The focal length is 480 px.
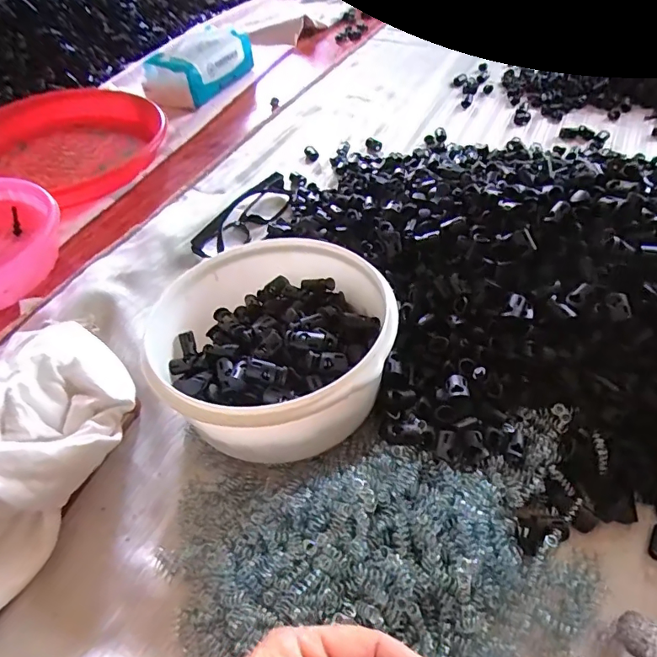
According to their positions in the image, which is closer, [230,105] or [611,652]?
[611,652]

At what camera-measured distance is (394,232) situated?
0.370m

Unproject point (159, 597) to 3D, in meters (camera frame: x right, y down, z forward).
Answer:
(-0.099, 0.158, 0.281)

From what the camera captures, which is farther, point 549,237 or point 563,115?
point 563,115

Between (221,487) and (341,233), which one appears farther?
(341,233)

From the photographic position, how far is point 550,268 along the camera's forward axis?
0.327 metres

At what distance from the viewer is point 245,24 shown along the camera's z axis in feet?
2.890

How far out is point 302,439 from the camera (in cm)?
28.2

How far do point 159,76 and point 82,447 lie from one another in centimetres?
56.0

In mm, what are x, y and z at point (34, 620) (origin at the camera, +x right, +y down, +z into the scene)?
(-170, 168, 276)

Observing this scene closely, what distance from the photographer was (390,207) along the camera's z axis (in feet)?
1.316

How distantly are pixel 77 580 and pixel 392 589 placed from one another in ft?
0.625

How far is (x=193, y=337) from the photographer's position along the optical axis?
352mm

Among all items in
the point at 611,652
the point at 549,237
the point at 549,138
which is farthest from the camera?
the point at 549,138

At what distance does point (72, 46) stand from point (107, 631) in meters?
0.853

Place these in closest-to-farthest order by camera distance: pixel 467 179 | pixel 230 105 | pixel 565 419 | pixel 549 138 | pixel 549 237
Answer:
pixel 565 419, pixel 549 237, pixel 467 179, pixel 549 138, pixel 230 105

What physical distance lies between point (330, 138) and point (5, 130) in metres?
0.545

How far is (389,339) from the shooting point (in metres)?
0.287

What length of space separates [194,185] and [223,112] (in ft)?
0.708

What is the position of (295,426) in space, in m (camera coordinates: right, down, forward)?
(-0.019, 0.055, 0.267)

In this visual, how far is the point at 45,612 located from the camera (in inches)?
10.96

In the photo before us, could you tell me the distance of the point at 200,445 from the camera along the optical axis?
344 mm

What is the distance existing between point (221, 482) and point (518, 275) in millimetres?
246
